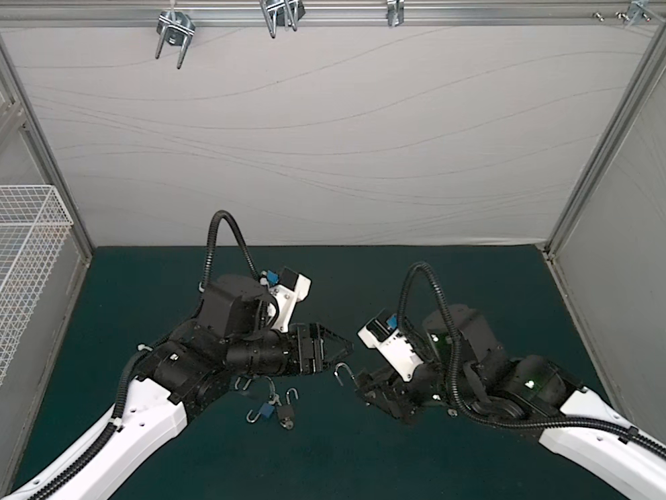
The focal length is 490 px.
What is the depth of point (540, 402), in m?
0.51
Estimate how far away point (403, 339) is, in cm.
64.2
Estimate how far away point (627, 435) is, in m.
0.47
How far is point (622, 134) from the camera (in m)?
1.01
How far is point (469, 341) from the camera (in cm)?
54.7
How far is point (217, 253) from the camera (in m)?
0.56
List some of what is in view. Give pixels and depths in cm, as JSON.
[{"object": "dark padlock", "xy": [287, 420], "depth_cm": 94.2}]
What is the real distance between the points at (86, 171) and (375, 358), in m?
0.81
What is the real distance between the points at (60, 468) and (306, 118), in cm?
79.4
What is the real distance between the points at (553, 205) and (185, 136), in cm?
87.7
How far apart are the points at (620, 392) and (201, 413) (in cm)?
93.1
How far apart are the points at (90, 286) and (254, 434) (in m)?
0.57
